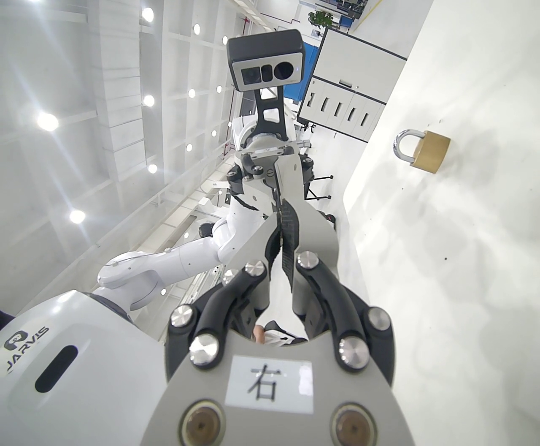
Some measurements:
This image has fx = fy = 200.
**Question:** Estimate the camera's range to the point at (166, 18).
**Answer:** 330.6 centimeters.

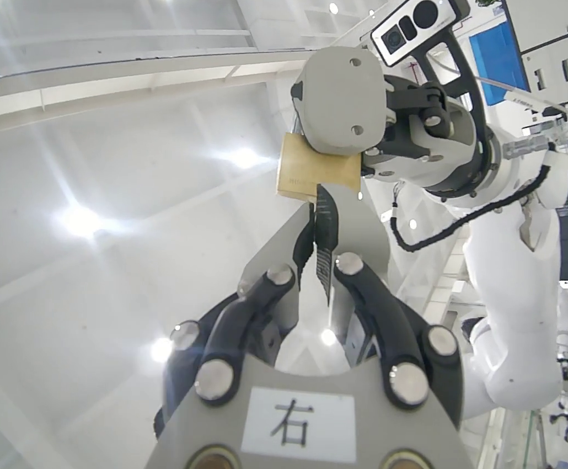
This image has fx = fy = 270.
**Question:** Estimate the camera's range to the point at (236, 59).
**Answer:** 252.1 centimeters.

